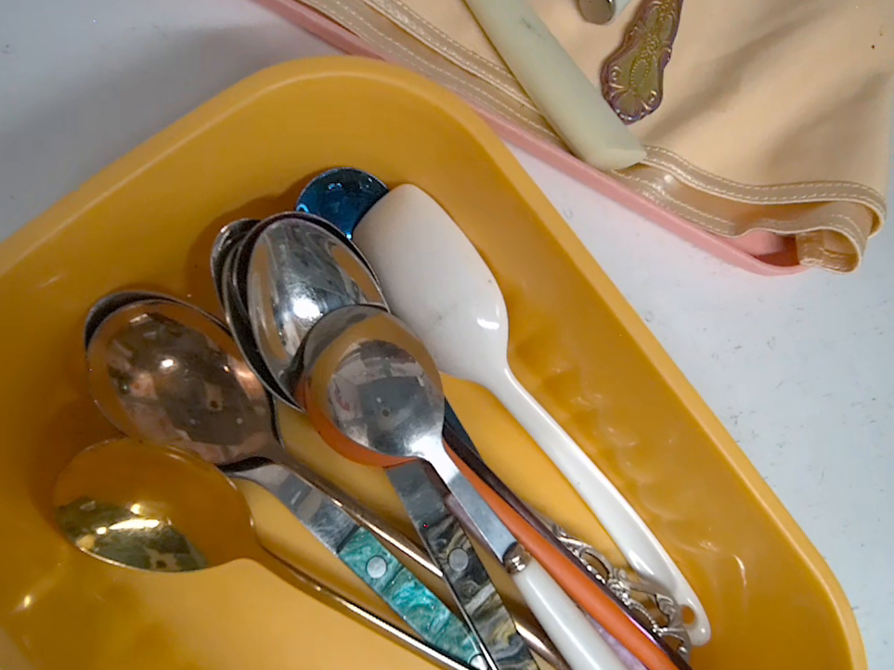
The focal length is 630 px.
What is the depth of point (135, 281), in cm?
18.1
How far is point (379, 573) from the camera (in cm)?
19.9
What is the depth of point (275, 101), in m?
0.160
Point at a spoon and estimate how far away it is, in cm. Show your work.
Pixel: (438, 281)
Edge pixels: (376, 204), (709, 639)
Span in the image = √((709 - 376)² + (639 - 204)²) = 548 px
Physical span ≈ 18.4 cm
Distance from the camera = focal length × physical span / span in the image = 630 × 18.4 / 548 = 21.2 cm
